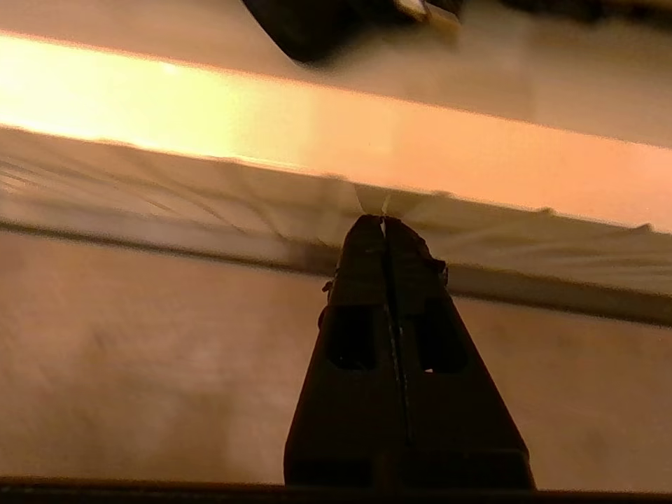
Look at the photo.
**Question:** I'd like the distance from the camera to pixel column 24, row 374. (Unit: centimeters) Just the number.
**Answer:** 48.7

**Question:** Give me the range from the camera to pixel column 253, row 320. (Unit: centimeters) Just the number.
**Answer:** 50.2

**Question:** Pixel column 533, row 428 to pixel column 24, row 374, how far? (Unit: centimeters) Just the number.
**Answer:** 56.3

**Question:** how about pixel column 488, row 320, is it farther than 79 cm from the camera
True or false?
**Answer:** false

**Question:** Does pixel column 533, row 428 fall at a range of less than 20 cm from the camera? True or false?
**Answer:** false

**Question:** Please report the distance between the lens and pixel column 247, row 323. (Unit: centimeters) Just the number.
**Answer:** 50.1

